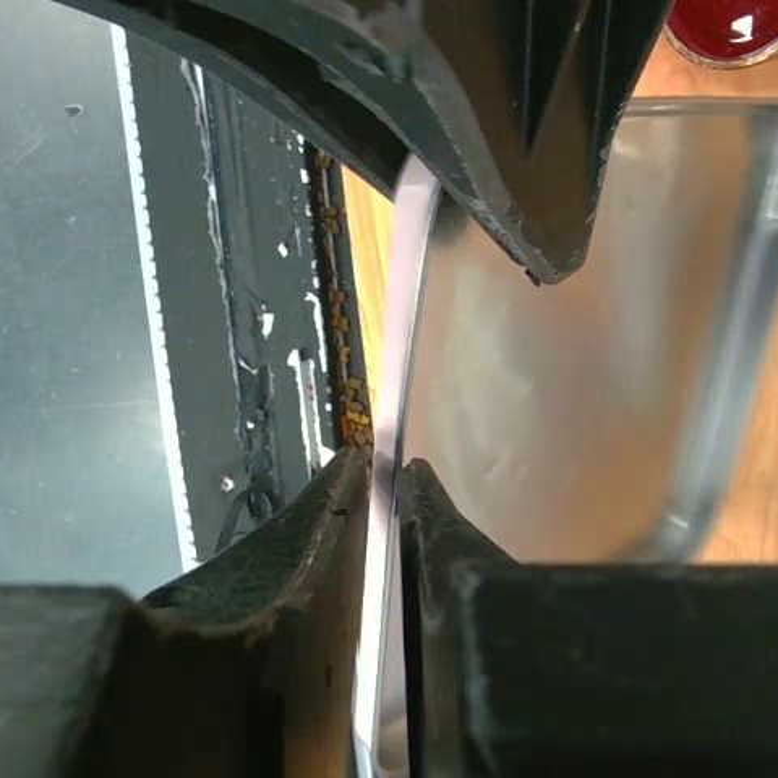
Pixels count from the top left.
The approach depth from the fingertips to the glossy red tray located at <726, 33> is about 207 mm.
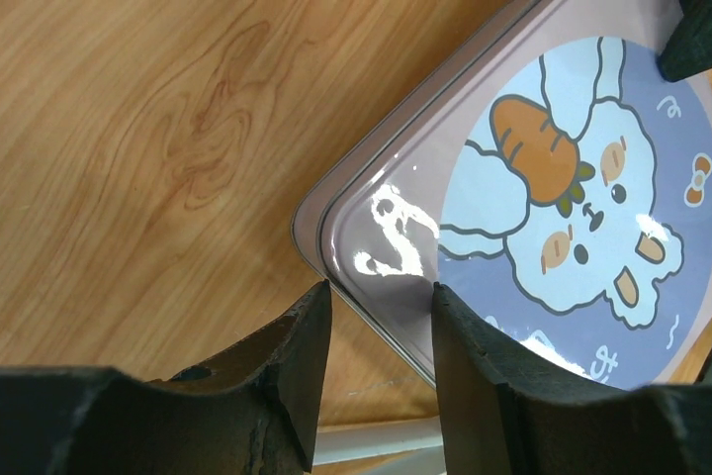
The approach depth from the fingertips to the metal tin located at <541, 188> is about 40 mm.
